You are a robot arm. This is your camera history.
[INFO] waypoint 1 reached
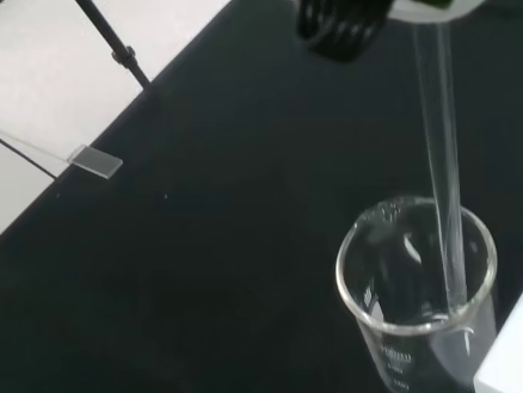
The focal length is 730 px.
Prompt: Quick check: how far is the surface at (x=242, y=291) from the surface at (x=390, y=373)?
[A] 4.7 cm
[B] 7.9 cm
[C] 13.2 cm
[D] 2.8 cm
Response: C

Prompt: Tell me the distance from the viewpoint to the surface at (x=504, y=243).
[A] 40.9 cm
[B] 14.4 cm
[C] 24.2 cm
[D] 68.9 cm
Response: A

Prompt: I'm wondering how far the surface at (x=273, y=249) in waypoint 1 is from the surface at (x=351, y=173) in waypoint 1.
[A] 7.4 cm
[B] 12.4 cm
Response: A

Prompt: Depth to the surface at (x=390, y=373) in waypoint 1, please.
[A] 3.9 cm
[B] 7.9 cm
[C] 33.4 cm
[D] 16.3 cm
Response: C

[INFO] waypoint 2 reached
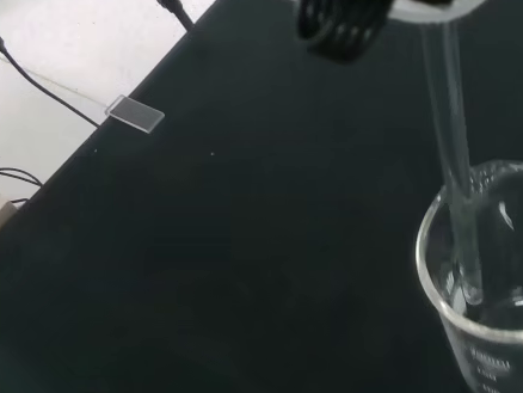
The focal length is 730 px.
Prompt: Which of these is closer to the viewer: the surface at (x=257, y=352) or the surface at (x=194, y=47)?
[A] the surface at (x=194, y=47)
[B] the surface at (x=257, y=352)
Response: B

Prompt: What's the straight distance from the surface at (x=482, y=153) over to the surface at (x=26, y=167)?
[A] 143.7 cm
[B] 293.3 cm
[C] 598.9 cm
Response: A

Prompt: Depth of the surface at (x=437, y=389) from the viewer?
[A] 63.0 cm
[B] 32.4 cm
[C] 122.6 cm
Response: B

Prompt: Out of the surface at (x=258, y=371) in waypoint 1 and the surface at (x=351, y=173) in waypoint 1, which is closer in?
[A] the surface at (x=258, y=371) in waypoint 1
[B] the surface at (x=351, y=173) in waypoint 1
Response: A

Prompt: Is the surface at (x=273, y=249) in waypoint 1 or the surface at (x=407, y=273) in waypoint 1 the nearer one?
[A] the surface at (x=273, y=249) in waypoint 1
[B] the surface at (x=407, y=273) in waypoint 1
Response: B

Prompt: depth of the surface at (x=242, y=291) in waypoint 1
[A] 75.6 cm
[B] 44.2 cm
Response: B

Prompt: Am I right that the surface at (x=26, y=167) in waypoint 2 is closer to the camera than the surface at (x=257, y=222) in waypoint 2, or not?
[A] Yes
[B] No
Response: B

